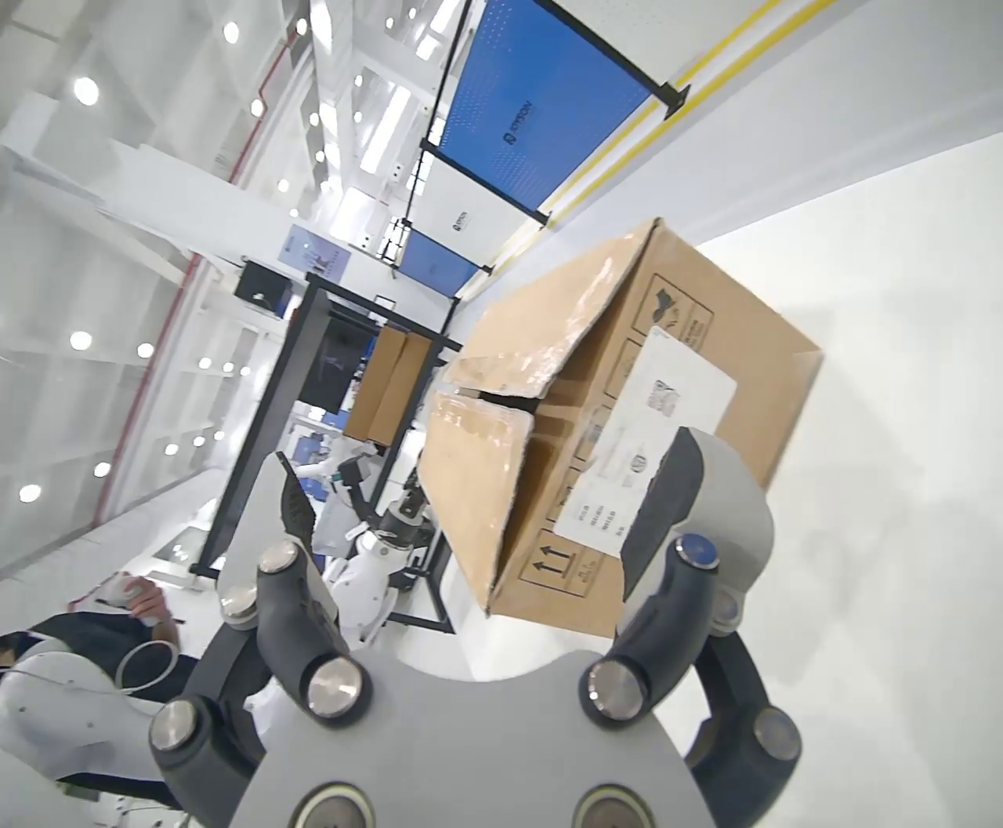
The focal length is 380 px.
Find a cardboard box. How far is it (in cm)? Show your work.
Pixel: (496, 473)
Edges: (457, 560), (741, 286)
Apparent span = √((741 - 457)² + (560 - 286)²) = 395 px
Real span ≈ 25.7 cm
Depth = focal length · real span / apparent span = 380 · 25.7 / 395 = 24.7 cm
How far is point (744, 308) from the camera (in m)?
0.231
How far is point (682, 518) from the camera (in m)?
0.080
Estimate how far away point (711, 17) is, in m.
1.487
